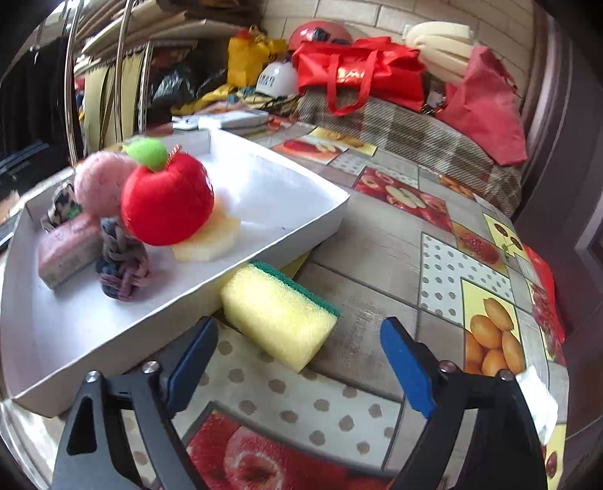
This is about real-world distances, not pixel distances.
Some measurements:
Prompt: Report the point-to-point distance between the spot at (404, 225) and the spot at (454, 164).
Response: ~42.9 cm

Prompt: From the spot at (178, 127), how far is the spot at (163, 136)?
Response: ~3.8 cm

Prompt: distance from camera to the spot at (132, 317)?
Response: ~12.1 cm

Prompt: What distance separates the spot at (399, 422) from the camera?
Response: ~10.5 cm

Prompt: Could you estimate how far the spot at (178, 127) is from the camera?
Response: ~37.8 cm

